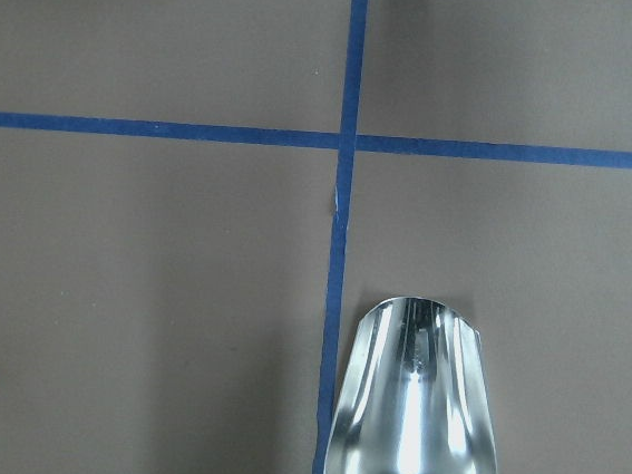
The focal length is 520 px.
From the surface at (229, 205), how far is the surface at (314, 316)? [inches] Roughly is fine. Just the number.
4
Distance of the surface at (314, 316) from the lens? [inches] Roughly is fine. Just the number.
13
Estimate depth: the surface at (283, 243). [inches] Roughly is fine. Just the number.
13
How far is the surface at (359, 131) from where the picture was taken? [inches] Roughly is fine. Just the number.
13
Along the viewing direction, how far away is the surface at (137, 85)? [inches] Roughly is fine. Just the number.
13
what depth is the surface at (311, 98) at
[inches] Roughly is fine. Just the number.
13
